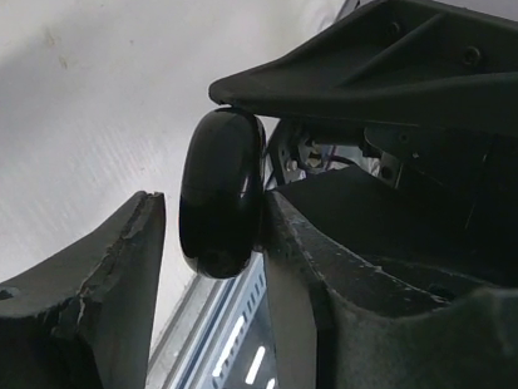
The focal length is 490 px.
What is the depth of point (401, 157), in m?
0.19
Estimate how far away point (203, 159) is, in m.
0.13
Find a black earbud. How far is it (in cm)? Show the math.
Position in the image: (222, 181)
Opposite edges: (217, 278), (228, 109)
Size in the image = √((228 − 217)² + (278 − 109)²) = 169 px
True size ≈ 4.7 cm
Depth = focal length × true size / size in the image = 490 × 4.7 / 169 = 13.6 cm
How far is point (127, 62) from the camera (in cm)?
28.2
